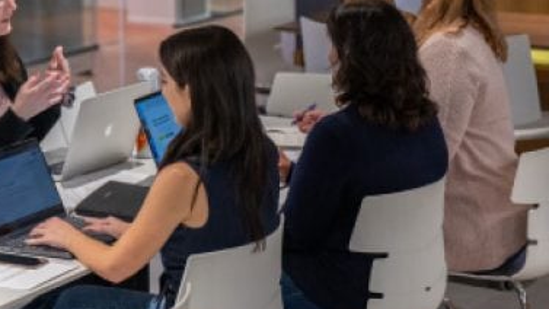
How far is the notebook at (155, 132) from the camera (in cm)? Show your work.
Endpoints: (138, 97), (161, 162)
Actual size ≈ 22.1 cm
Apparent size = √((161 − 138)² + (162 − 97)²) = 69 px
Focal length ≈ 1640 px
Depth = focal length × actual size / apparent size = 1640 × 22.1 / 69 = 525.3 cm
